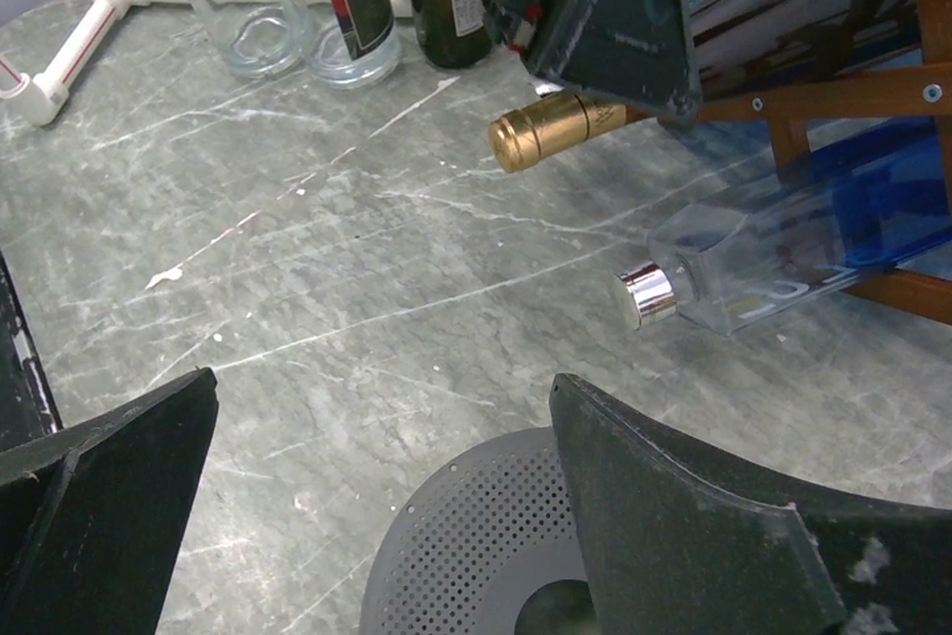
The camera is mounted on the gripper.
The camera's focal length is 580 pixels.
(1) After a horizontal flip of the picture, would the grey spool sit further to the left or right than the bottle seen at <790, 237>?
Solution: Right
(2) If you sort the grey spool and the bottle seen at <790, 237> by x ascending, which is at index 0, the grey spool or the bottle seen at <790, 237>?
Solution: The grey spool
